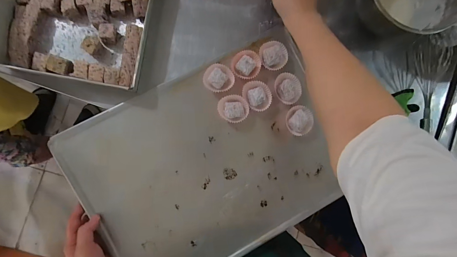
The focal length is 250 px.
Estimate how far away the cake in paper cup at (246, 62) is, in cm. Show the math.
Endpoints: (230, 64), (261, 64)
Actual span ≈ 5.4 cm
Span in the image = 261 − 230 = 31 px
Distance = focal length × actual span ÷ span in the image = 250 × 5.4 ÷ 31 = 43.5 cm
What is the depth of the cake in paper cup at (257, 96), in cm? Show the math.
Endpoints: (257, 80), (257, 111)
Actual span ≈ 5.4 cm
Span in the image = 111 − 80 = 31 px
Distance = focal length × actual span ÷ span in the image = 250 × 5.4 ÷ 31 = 43.5 cm
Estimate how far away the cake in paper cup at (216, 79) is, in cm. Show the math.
Endpoints: (202, 78), (235, 78)
Actual span ≈ 5.5 cm
Span in the image = 235 − 202 = 33 px
Distance = focal length × actual span ÷ span in the image = 250 × 5.5 ÷ 33 = 41.7 cm
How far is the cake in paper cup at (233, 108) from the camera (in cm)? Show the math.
Endpoints: (217, 108), (249, 108)
Actual span ≈ 5.4 cm
Span in the image = 249 − 217 = 32 px
Distance = focal length × actual span ÷ span in the image = 250 × 5.4 ÷ 32 = 42.2 cm
